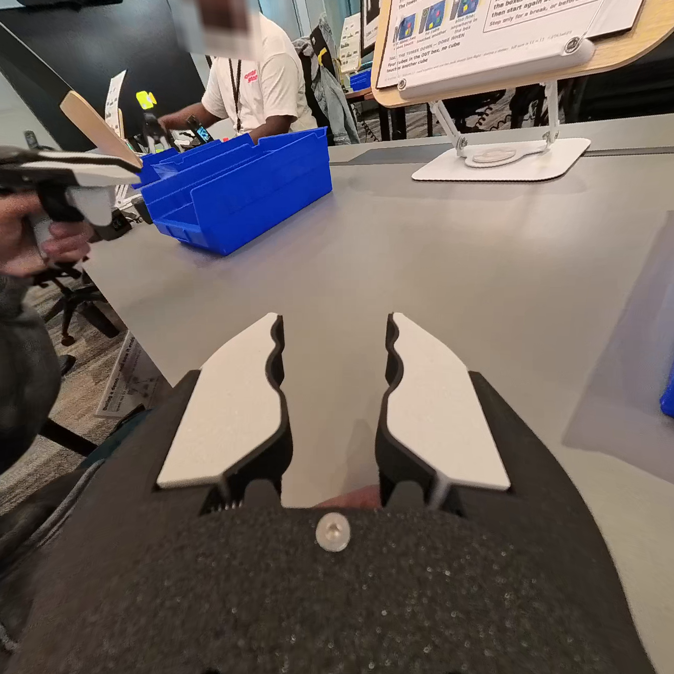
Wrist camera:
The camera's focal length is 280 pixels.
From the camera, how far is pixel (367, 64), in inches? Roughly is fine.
around 126 inches
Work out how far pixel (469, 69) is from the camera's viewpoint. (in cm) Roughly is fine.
around 33 centimeters
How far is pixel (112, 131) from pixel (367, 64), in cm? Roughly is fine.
around 348 centimeters
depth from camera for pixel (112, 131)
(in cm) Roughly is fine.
around 92 centimeters
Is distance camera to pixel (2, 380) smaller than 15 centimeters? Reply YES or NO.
NO
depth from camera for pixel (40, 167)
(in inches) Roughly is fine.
around 11 inches
